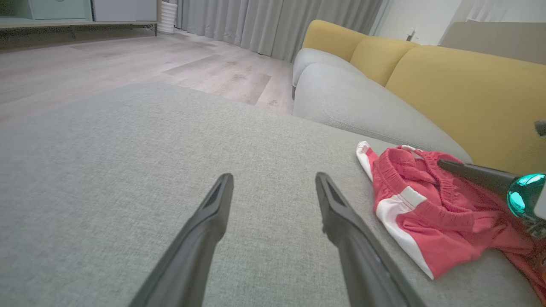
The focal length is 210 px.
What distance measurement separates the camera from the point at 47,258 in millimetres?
123

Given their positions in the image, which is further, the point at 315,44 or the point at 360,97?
the point at 315,44

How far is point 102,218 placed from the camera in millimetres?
151

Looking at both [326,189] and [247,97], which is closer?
[326,189]

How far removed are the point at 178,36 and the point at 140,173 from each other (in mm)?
3253

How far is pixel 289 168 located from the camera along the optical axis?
253 mm

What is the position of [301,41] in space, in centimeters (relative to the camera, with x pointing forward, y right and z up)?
(323.0, 44.0, 189.4)

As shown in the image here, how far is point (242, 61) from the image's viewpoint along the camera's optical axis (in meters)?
2.503

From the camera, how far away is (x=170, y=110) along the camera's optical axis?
311 mm

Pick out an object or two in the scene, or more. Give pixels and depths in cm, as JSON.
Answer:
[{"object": "yellow backrest", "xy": [448, 85], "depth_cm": 92.9}]

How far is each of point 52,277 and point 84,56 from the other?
73.97 inches

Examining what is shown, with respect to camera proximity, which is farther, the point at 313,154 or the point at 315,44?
the point at 315,44

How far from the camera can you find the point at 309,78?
1.151 metres

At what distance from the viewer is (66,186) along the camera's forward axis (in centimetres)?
16.4

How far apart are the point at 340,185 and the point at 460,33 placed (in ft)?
6.105

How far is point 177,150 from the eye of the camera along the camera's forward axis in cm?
23.0

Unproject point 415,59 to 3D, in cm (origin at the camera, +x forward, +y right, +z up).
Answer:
(125.2, 87.3, 63.6)

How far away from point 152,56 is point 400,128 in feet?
6.526
